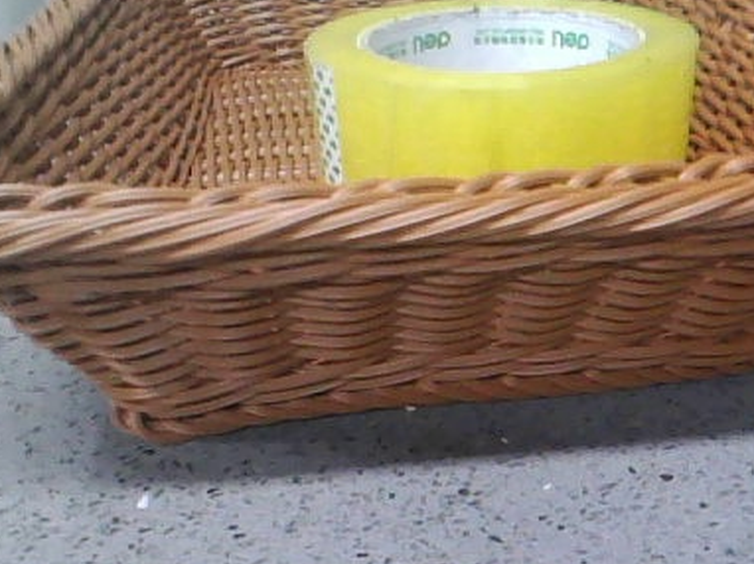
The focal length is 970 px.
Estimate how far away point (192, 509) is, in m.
0.209
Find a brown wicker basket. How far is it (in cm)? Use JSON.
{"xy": [630, 267], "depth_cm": 19.6}
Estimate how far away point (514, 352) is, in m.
0.220
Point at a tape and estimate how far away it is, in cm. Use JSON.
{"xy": [494, 83], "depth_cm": 24.2}
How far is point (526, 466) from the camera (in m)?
0.220
